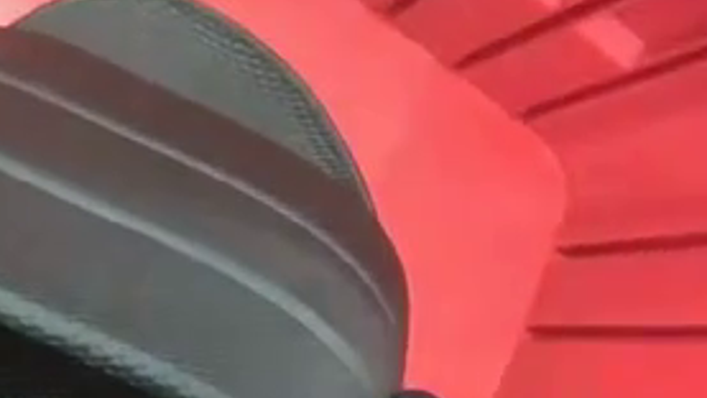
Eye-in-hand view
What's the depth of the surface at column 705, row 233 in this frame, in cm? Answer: Depth: 26.1 cm.
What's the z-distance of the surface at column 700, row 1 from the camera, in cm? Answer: Maybe 23.6 cm.
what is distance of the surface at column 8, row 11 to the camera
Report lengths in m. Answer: Close to 0.229 m.
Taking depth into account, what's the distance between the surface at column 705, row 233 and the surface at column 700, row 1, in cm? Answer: Somewhere around 7.0 cm.
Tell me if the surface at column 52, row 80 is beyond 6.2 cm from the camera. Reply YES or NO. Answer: YES
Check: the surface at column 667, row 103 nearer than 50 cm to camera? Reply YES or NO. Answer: YES
